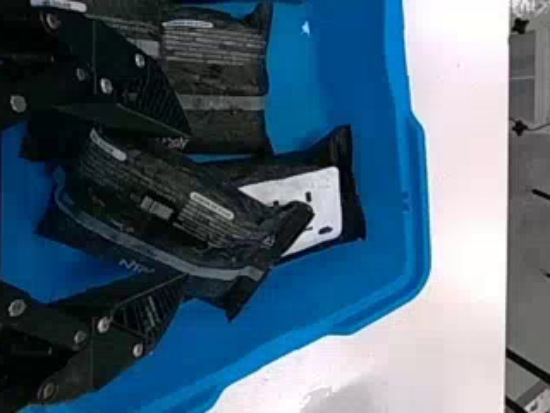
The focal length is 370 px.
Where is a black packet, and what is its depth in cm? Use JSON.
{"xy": [145, 210], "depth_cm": 17.8}
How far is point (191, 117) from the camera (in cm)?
20.5
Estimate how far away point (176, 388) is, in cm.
20.3
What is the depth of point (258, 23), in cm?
20.9
